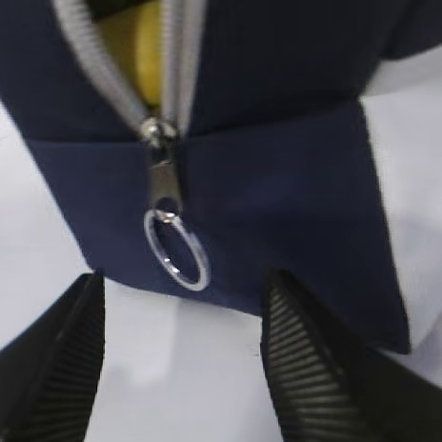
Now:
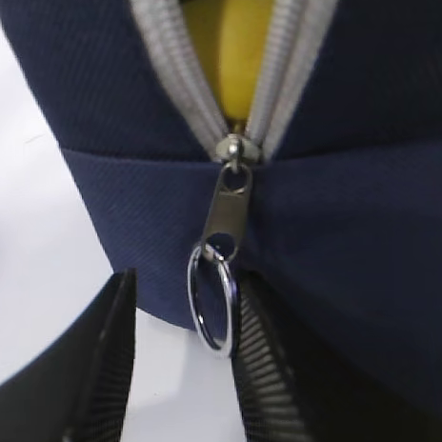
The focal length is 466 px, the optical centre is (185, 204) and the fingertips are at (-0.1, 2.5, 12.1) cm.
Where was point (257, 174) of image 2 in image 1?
[178, 149]
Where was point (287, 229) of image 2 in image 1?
[215, 189]
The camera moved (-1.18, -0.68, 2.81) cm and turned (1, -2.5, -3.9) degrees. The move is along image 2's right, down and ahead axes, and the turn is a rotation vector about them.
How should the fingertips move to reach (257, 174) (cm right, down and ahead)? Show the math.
Same point in image 1: (178, 149)
Lens distortion: small
With the camera's turn undone = (178, 149) rotated by (-1, 2.5, 3.9) degrees = (202, 158)
Shift in x = 202 - 257 = -55 px
Pixels from centre = 202 - 185 = 17 px
Depth = (focal length * move right - pixels from centre * move ahead) / shift = (466 * (-1.18) - 17 * 2.81) / (-55) = (-549.88 - 47.77) / (-55) = -597.65 / (-55) = 10.9 cm
Right of the camera = (x - centre x) * depth / focal length = (257 - 185) * 10.9 / 466 = 1.7 cm
Down from the camera = (y - centre y) * depth / focal length = (174 - 204) * 10.9 / 466 = -0.7 cm
Offset = (right, down, depth) - fingertips = (1.7, -0.7, 10.9) - (-0.1, 2.5, 12.1) = (1.8, -3.2, -1.2) cm
If I closed now, would that point be between the fingertips? no
